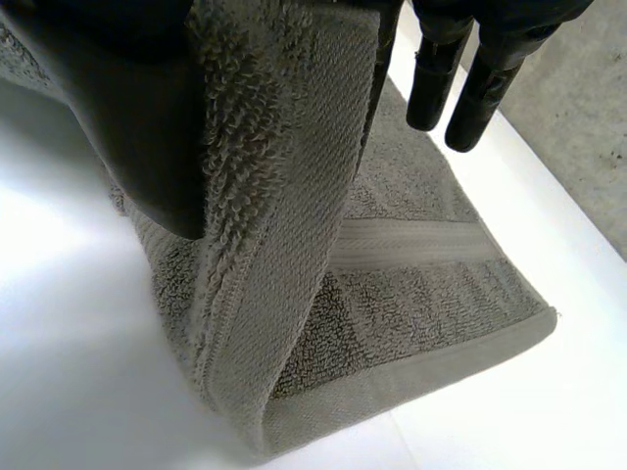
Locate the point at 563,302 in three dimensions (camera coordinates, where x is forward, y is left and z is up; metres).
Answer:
(0.422, -0.280, -0.077)

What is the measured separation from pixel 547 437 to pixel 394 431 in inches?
6.00

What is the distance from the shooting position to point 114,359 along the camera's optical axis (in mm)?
192

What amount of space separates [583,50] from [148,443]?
0.703 m

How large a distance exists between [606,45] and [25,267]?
27.95 inches

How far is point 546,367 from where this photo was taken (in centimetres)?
35.2

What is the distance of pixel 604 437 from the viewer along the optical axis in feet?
1.099

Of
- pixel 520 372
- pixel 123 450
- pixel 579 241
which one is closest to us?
pixel 123 450

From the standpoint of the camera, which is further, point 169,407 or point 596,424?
point 596,424

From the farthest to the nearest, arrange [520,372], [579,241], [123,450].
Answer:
[579,241]
[520,372]
[123,450]

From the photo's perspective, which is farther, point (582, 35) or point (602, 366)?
point (582, 35)

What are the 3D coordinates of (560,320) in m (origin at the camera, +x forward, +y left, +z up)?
(0.401, -0.263, -0.093)

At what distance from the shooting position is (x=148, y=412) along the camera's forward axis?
0.616ft

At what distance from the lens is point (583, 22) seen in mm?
551

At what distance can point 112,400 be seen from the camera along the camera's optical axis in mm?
184

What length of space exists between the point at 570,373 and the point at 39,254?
0.439 m

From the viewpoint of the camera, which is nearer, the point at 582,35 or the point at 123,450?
the point at 123,450

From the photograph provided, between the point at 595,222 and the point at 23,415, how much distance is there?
2.211ft

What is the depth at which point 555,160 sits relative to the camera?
59.1cm

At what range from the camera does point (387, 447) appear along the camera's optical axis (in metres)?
0.243

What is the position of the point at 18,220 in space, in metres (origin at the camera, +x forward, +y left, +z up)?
(0.204, 0.156, 0.006)

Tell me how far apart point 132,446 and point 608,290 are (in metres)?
0.542

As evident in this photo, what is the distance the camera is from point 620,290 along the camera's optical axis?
19.11 inches
